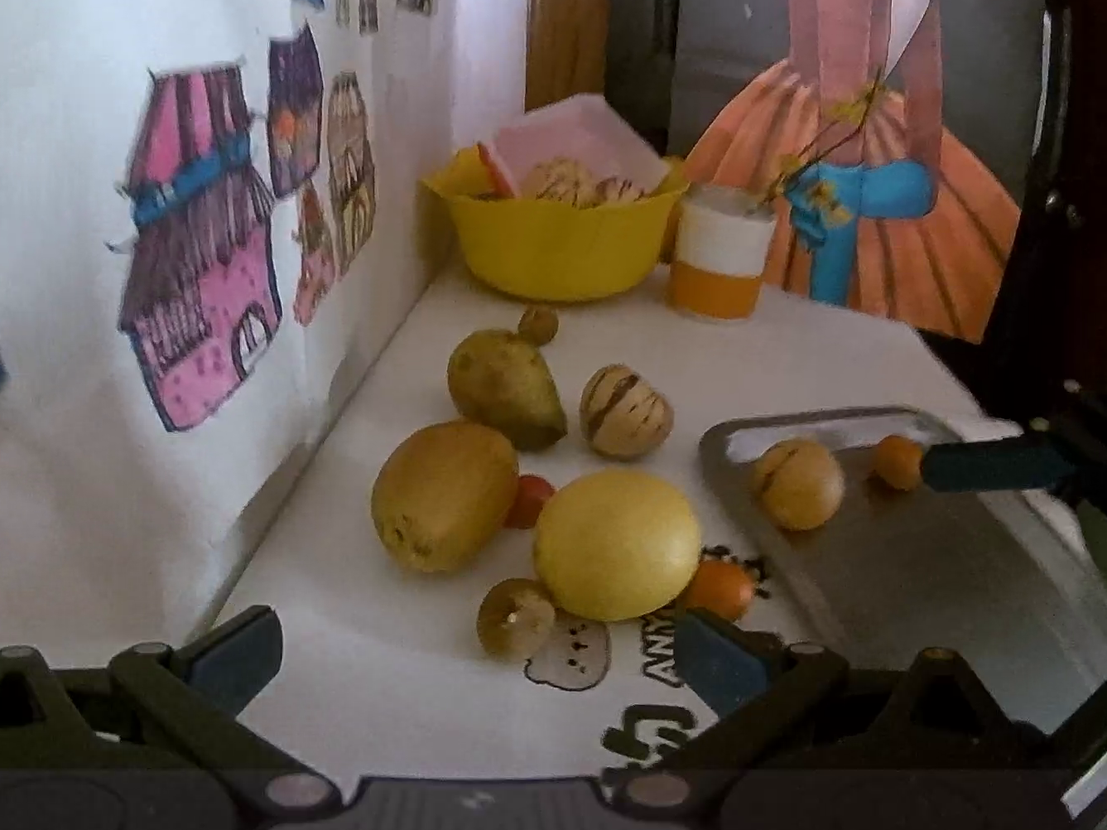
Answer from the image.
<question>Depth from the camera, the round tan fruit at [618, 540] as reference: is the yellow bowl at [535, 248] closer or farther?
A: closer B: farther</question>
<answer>B: farther</answer>
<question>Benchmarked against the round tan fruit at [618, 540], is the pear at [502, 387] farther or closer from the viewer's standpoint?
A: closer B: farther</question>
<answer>B: farther</answer>
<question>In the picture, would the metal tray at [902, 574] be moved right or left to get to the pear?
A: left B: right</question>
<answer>A: left</answer>
